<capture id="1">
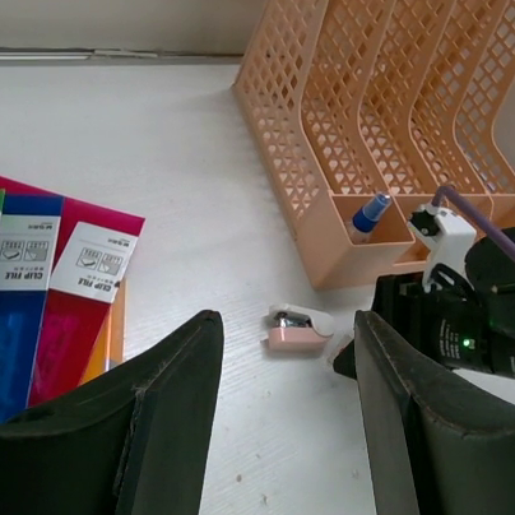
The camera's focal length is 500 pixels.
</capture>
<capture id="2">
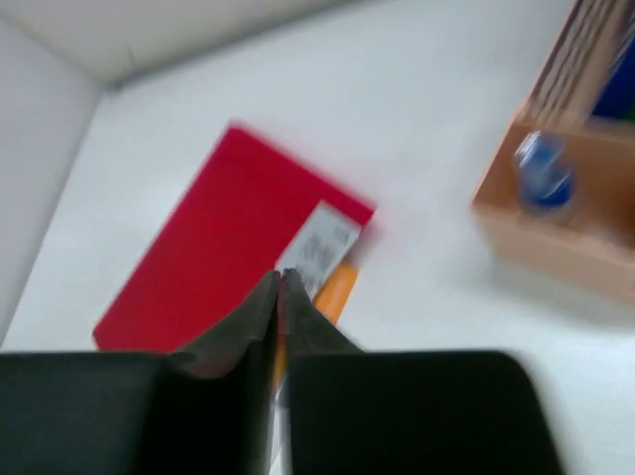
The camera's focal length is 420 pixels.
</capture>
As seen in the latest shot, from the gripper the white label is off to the right.
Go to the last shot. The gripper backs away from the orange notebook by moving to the left.
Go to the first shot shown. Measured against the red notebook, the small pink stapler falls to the right in the image.
